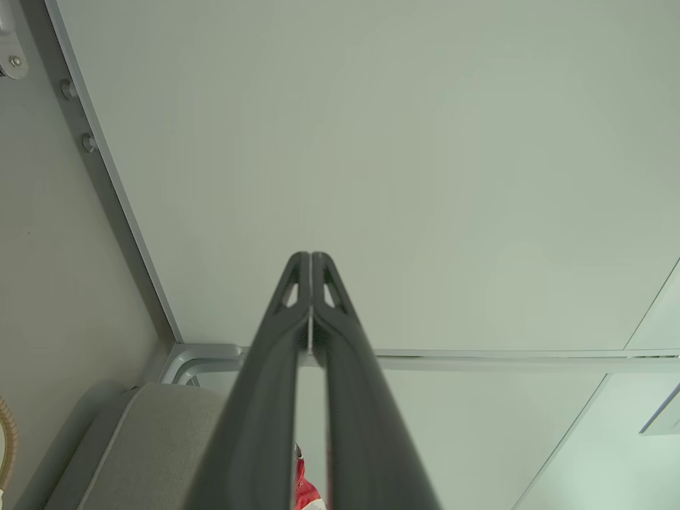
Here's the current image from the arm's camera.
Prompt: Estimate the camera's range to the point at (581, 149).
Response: 600 mm, roughly.

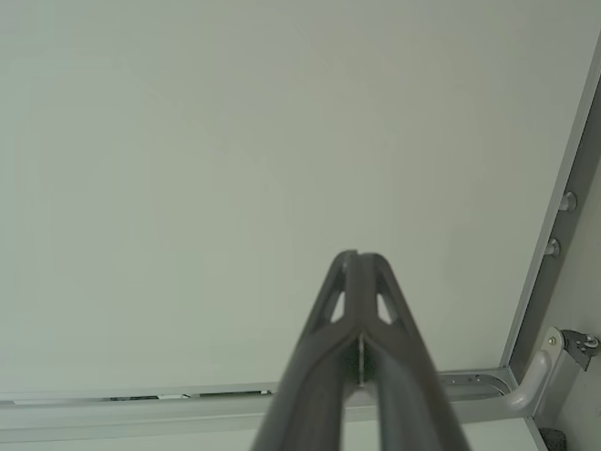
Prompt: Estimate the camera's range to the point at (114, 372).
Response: 920 mm, roughly.

